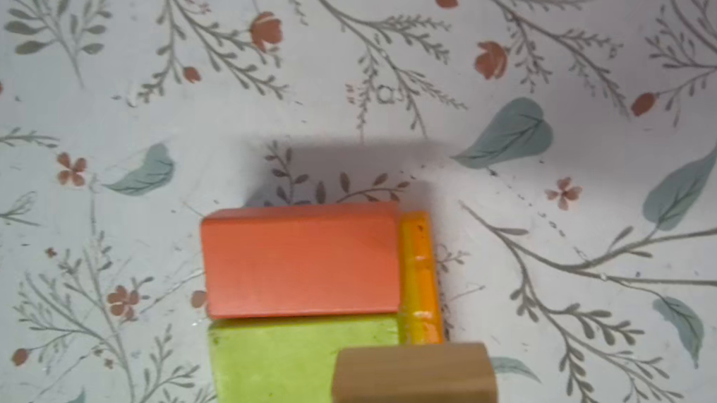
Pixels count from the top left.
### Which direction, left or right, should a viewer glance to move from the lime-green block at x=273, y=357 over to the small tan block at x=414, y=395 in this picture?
right

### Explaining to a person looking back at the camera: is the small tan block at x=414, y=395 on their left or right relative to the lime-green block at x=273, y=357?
left

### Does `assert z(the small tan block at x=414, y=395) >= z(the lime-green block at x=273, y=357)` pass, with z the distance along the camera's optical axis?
no

